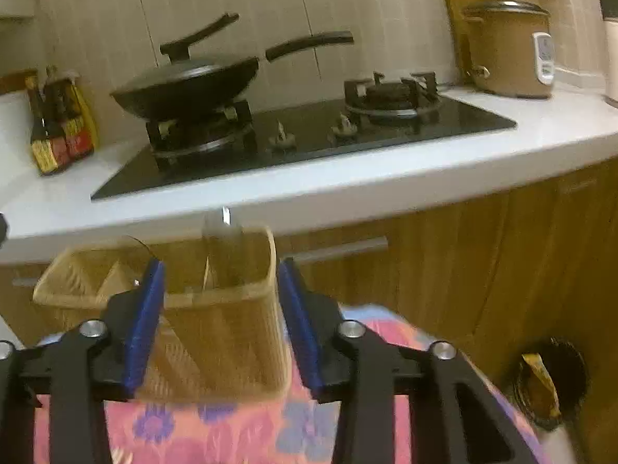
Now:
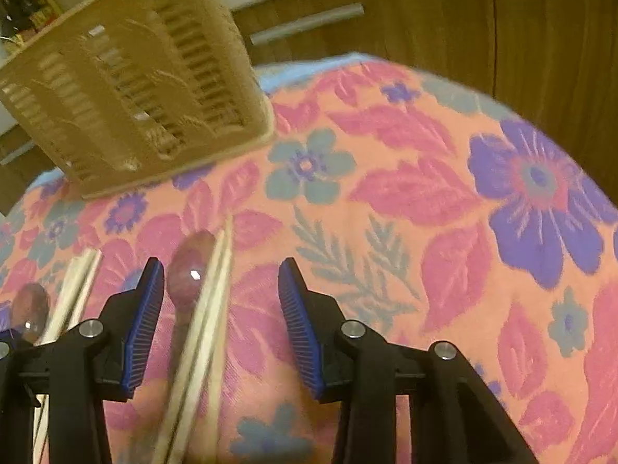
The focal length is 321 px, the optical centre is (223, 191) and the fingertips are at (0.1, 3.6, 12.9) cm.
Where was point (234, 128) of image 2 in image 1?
[257, 384]
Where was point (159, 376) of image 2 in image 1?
out of view
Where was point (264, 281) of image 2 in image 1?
out of view
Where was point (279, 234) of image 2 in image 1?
out of view
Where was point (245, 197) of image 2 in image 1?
[259, 446]
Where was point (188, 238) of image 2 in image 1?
out of view
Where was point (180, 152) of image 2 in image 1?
[209, 393]
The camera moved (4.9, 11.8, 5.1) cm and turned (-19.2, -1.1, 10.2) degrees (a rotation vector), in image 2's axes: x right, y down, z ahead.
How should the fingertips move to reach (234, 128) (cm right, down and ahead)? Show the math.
Same point in image 1: (257, 384)
Lens distortion: too large to triangulate
Estimated depth ~ 22.4 cm
Right of the camera = (x - centre x) * depth / focal length = (234 - 223) * 22.4 / 321 = 0.8 cm
Down from the camera = (y - centre y) * depth / focal length = (128 - 191) * 22.4 / 321 = -4.4 cm
From the fingertips = (right, down, depth) - fingertips = (0.8, -4.4, 22.4) - (0.1, 3.6, 12.9) = (0.7, -8.0, 9.5) cm
Is that point where the fingertips would close? no
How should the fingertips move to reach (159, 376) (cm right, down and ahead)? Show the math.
Same point in image 1: out of view, so can't triangulate
Estimated depth ~ 14.2 cm
Right of the camera ~ -3.2 cm
Down from the camera ~ 9.4 cm
From the fingertips = (right, down, depth) - fingertips = (-3.2, 9.4, 14.2) - (0.1, 3.6, 12.9) = (-3.3, 5.8, 1.3) cm
Is that point where the fingertips would close? no
